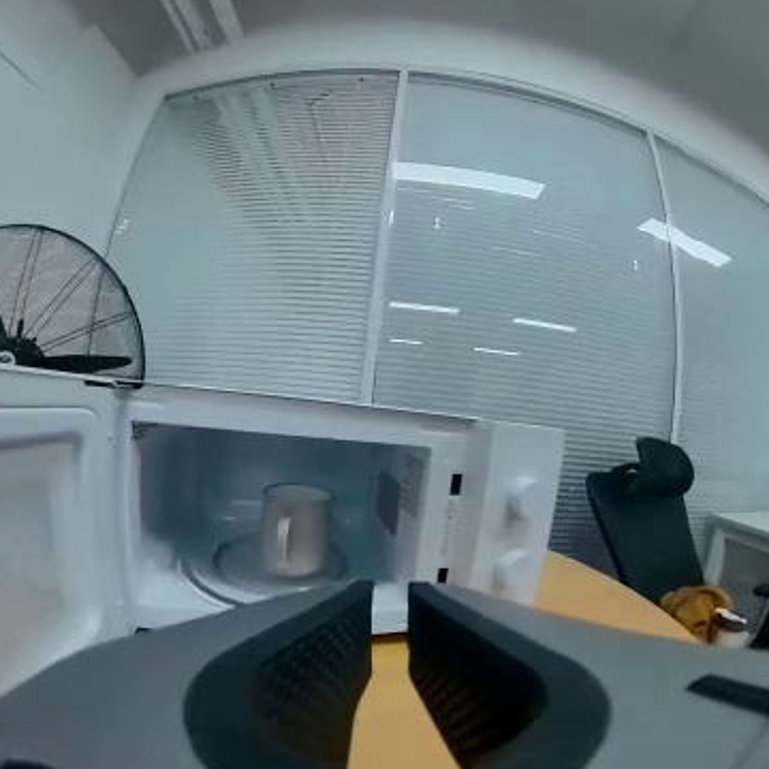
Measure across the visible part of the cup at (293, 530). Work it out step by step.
True size ≈ 7.4 cm
Edge pixels: (261, 529), (327, 532)
Size in pixels = √((327 - 261)² + (532 - 529)²) = 66 px
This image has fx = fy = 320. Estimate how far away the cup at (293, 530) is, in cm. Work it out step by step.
Depth = focal length × true size / size in pixels = 320 × 7.4 / 66 = 35.9 cm
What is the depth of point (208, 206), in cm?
92.9
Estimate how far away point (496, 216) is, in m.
0.920
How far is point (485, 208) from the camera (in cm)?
91.9
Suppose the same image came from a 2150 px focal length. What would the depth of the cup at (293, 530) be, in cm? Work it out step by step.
Depth = focal length × true size / size in pixels = 2150 × 7.4 / 66 = 241.1 cm
